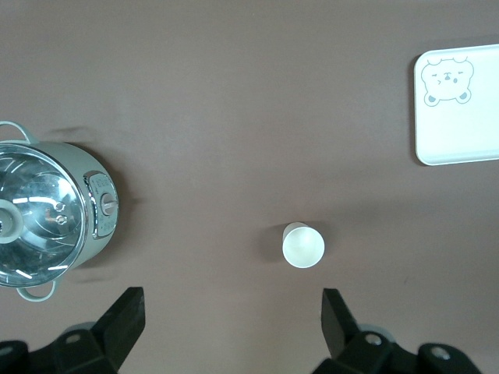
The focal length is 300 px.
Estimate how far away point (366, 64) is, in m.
0.59
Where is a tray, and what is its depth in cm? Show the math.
Position in the image: (456, 81)
Edge pixels: (456, 48), (456, 163)
Size in the image = 163 - 48 = 115 px
True size ≈ 22.2 cm
Distance from the camera = focal length × true size / size in the image = 300 × 22.2 / 115 = 57.9 cm
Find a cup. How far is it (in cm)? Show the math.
Position in the image: (302, 241)
Edge pixels: (303, 224), (303, 267)
Size in the image = 267 - 224 = 43 px
True size ≈ 8.0 cm
Distance from the camera = focal length × true size / size in the image = 300 × 8.0 / 43 = 55.8 cm
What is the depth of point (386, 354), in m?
0.10
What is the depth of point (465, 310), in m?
0.65
